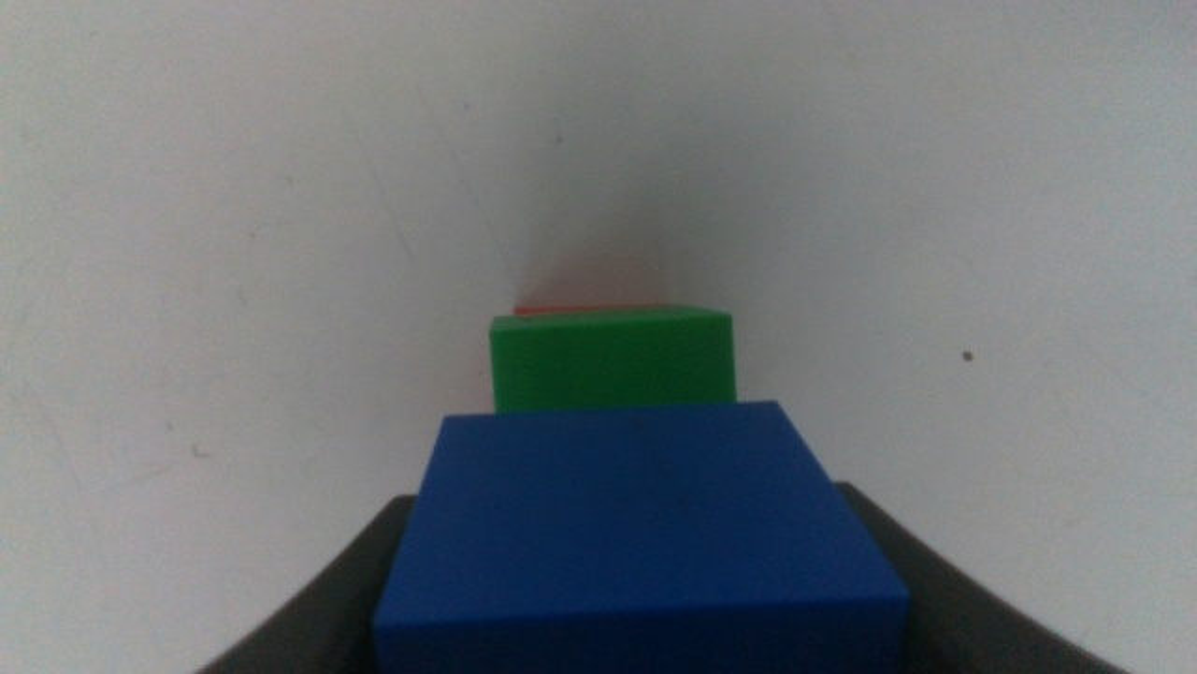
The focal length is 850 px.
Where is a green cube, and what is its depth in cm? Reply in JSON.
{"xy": [612, 362], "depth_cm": 16.4}
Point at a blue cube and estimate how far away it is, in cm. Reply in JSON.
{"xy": [638, 543], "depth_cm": 10.3}
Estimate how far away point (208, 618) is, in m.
0.259
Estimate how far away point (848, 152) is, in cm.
26.4
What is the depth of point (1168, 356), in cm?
27.9
